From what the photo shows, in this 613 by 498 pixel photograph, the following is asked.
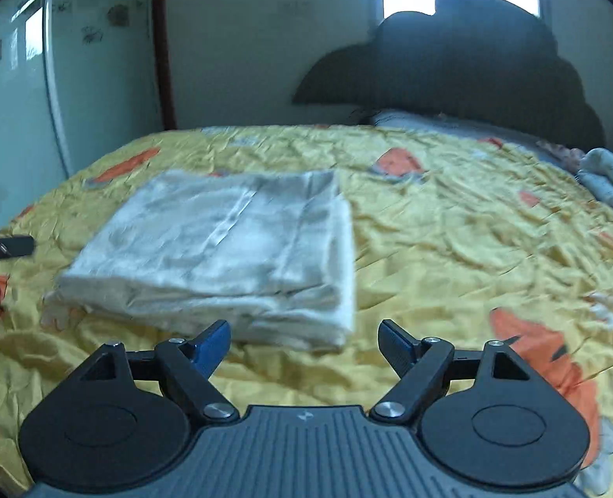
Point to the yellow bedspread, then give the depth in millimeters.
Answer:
(445, 237), 306 millimeters

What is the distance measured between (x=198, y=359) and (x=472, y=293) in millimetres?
235

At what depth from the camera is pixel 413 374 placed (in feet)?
0.235

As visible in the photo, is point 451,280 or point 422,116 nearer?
point 451,280

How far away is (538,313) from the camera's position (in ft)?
0.671

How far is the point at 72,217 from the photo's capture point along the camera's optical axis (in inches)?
14.32

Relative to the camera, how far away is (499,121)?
122.5 cm

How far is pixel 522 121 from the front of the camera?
3.901 feet

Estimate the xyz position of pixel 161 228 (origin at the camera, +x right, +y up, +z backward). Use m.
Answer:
(-0.156, 0.023, -0.289)

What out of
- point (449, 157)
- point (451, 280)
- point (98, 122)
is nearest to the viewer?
point (451, 280)

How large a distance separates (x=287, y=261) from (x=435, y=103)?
1.427 metres

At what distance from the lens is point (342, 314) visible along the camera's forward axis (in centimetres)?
20.1

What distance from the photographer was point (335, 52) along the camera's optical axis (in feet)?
3.917

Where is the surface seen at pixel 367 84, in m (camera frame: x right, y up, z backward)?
(0.301, 0.810, -1.265)

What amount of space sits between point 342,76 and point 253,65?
462mm

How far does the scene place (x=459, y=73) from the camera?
1133 millimetres

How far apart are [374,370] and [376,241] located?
151 mm

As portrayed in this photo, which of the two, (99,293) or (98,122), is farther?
(98,122)
